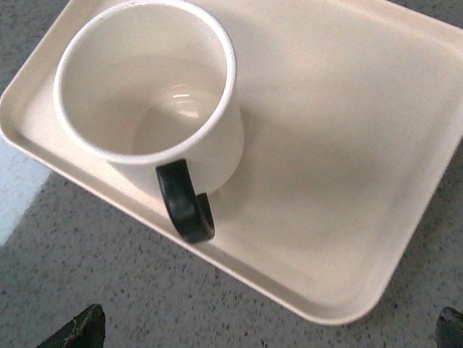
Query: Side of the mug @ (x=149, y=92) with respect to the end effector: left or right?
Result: For the mug @ (x=149, y=92), it's left.
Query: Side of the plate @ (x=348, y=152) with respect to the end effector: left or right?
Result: For the plate @ (x=348, y=152), it's right.
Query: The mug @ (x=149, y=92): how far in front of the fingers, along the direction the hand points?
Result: 20.9 cm in the pointing direction.
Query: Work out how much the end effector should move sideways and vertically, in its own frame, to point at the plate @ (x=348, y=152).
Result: You'd move 6.6 cm to the right and 2.2 cm down.
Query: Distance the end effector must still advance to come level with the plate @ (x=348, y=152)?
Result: That'd be 18.5 cm.
